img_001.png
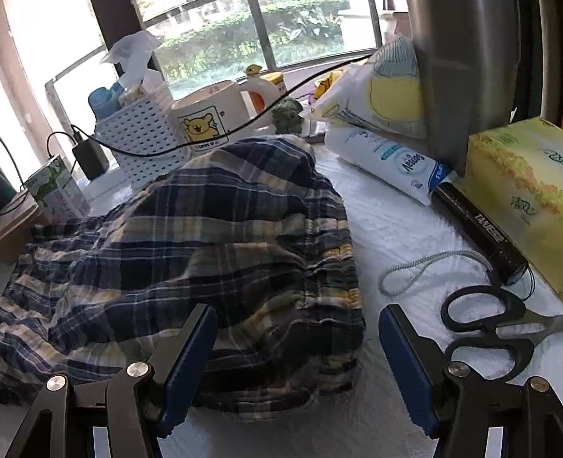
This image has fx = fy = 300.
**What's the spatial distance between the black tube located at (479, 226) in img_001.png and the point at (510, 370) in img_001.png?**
8.8 cm

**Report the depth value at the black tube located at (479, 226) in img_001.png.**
15.1 cm

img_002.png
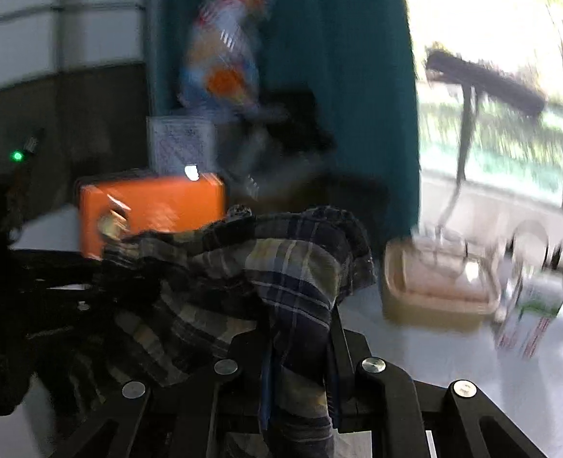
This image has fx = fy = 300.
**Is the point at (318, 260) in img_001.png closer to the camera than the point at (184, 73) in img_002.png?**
yes

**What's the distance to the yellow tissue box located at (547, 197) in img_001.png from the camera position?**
11.1 cm

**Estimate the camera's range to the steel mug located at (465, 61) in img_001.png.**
14.9 cm

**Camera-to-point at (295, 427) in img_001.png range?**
12.0 cm

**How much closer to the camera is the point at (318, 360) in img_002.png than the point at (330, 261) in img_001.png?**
5.8 cm

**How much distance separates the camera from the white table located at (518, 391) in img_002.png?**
22.8 cm

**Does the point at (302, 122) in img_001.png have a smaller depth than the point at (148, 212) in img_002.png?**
yes

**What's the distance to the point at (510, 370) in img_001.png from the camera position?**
10.1 cm

